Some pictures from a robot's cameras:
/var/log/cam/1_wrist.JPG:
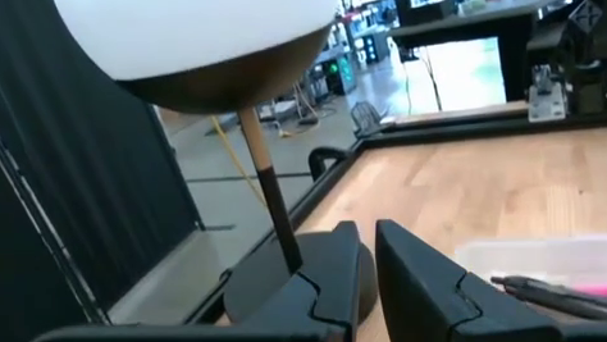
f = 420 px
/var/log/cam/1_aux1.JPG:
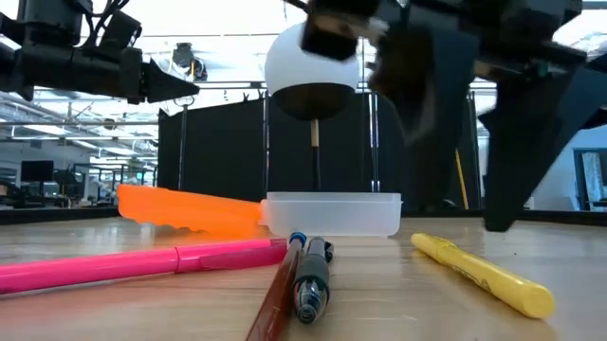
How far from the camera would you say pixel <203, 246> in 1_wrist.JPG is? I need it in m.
About 2.33 m

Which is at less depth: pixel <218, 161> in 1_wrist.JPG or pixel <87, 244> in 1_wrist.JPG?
Pixel <87, 244> in 1_wrist.JPG

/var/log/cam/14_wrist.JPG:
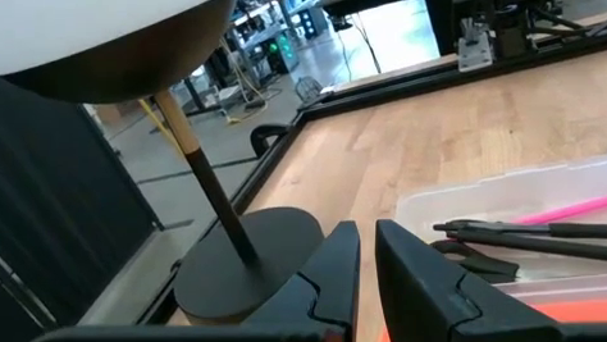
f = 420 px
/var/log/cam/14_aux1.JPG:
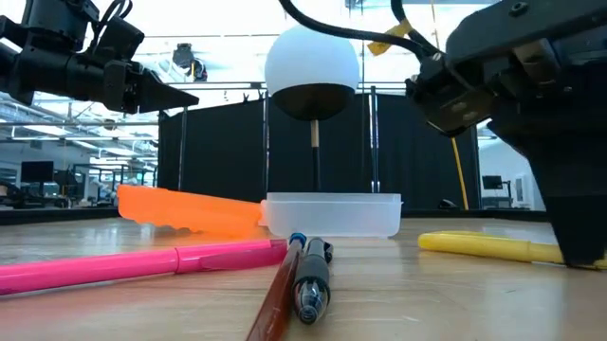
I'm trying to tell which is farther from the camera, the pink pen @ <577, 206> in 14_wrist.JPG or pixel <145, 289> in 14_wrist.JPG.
Pixel <145, 289> in 14_wrist.JPG

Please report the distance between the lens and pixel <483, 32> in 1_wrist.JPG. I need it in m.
About 0.99 m

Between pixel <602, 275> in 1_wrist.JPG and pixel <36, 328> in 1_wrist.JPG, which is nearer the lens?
Pixel <602, 275> in 1_wrist.JPG

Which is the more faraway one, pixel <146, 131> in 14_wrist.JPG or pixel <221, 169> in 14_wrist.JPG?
Pixel <146, 131> in 14_wrist.JPG

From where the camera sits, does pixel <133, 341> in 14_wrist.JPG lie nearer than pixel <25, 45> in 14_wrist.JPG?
Yes

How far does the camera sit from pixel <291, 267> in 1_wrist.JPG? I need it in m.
About 0.40 m

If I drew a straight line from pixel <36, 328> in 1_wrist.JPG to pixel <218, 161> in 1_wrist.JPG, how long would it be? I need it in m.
About 2.12 m

